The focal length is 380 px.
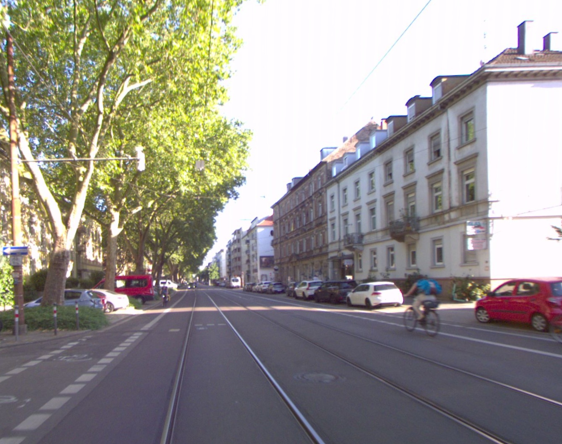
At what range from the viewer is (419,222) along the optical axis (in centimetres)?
2994

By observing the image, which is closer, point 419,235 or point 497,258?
point 497,258

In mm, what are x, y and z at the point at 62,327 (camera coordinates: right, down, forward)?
(-7665, 3599, 11799)

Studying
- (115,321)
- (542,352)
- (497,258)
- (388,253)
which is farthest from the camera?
(388,253)

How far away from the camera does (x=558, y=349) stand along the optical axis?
400 inches

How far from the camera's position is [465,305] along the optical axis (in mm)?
22455

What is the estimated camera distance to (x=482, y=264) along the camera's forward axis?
23778mm

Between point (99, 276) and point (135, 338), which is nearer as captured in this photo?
point (135, 338)

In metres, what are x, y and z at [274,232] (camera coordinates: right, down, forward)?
(-1.89, 2.13, 73.70)

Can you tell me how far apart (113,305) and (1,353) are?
12552mm

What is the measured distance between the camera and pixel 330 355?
8408mm

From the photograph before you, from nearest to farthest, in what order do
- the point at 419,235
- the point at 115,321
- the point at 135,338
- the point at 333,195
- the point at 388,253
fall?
the point at 135,338, the point at 115,321, the point at 419,235, the point at 388,253, the point at 333,195

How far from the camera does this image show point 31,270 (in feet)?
111

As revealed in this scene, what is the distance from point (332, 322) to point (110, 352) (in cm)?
909

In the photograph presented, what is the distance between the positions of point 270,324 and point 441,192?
18128 mm

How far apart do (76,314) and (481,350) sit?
1144 centimetres

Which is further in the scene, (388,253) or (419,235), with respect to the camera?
(388,253)

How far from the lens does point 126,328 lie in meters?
13.2

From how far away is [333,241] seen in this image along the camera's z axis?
45458 millimetres

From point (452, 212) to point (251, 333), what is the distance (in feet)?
61.6

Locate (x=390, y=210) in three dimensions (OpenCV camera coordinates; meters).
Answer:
(8.35, -0.63, 34.26)

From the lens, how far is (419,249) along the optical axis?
1171 inches

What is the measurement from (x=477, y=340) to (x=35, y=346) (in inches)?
480
